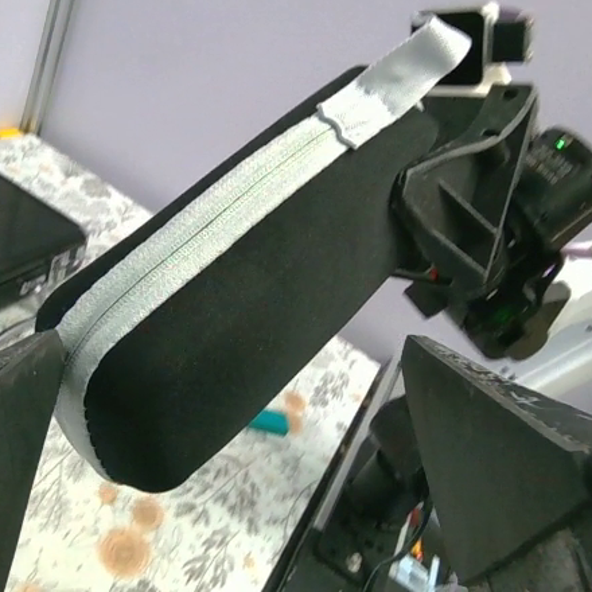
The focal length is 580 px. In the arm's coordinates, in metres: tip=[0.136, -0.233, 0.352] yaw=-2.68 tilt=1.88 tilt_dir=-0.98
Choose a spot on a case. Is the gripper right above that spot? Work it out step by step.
Case: at (244, 311)
Going straight down, the gripper lands at: (199, 406)
Gap right in the image ≈ 0.005 m
Gap up in the image ≈ 0.019 m
Image right, in the arm's axes = (cos(yaw), sin(yaw)) = (cos(-2.68), sin(-2.68)) = (-0.895, -0.445)
Image up, in the arm's axes = (-sin(yaw), cos(yaw)) = (0.445, -0.895)
Move = gap right * image right + gap up * image up = 0.005 * (-0.895, -0.445) + 0.019 * (0.445, -0.895) = (0.004, -0.019) m
Goal = tip + move = (0.136, -0.233) + (0.004, -0.019) = (0.140, -0.252) m
Distance to move = sqrt(0.004^2 + (-0.019)^2) = 0.019 m
Lined up (within 0.02 m)? 0.019 < 0.02, so yes
